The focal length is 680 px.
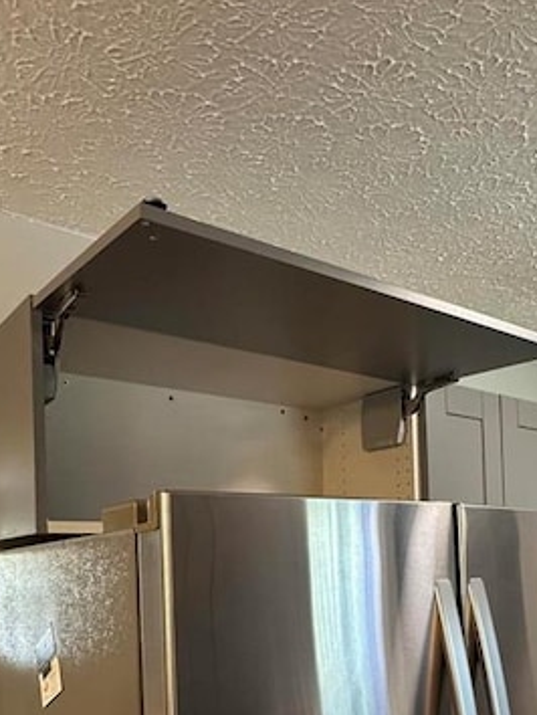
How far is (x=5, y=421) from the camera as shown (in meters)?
1.18

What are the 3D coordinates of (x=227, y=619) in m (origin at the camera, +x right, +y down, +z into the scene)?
(-0.05, 0.30, 0.72)

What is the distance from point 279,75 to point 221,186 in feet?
1.08

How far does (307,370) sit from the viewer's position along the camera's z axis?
1.57 metres

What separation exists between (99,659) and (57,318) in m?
0.56

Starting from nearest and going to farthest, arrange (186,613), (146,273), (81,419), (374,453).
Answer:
(186,613), (146,273), (81,419), (374,453)

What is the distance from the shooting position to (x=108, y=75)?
1.18 m

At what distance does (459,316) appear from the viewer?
1.28 metres

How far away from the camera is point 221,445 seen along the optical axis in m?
1.61

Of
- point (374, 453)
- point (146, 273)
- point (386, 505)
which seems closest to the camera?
point (386, 505)

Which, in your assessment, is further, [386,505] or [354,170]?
[354,170]

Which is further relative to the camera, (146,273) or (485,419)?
(485,419)

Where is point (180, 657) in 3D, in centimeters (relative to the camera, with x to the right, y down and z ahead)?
(-10, 33, 69)

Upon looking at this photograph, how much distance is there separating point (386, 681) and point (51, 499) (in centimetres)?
77

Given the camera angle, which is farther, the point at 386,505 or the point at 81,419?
the point at 81,419

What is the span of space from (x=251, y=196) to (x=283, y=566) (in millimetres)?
926

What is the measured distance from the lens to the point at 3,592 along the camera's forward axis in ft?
3.67

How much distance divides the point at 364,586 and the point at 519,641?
0.37m

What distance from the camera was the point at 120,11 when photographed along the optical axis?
1059 millimetres

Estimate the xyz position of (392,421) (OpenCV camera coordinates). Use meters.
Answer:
(0.31, 0.17, 1.67)

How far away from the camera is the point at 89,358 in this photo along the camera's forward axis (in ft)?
4.62

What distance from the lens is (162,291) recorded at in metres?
1.18

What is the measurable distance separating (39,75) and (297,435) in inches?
36.6
